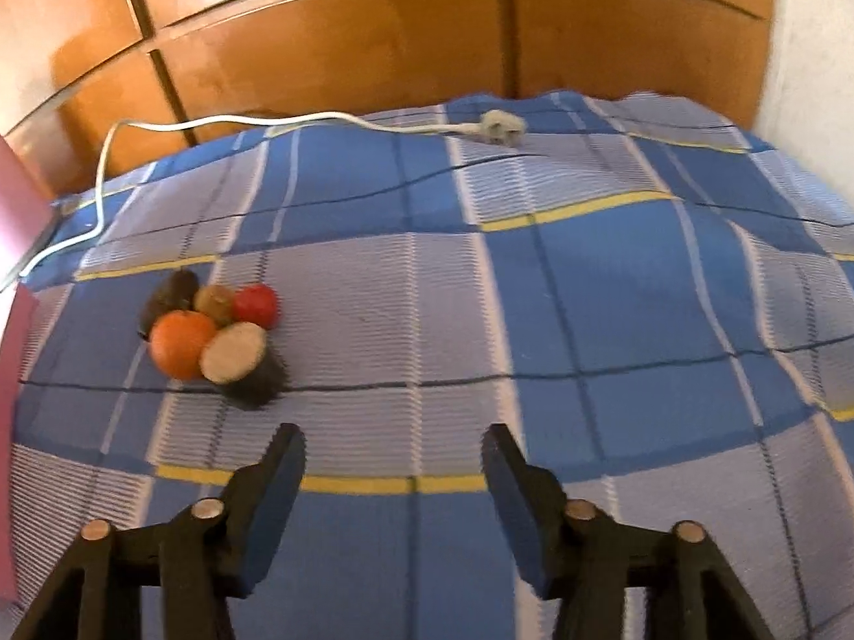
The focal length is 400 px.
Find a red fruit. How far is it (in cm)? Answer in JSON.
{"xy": [257, 306], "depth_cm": 20.0}
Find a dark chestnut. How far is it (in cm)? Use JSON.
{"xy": [172, 294], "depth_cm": 20.3}
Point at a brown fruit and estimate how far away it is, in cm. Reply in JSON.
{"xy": [215, 302], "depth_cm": 20.1}
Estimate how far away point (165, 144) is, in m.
0.410
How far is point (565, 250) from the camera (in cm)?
21.4
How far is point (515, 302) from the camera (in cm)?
19.8
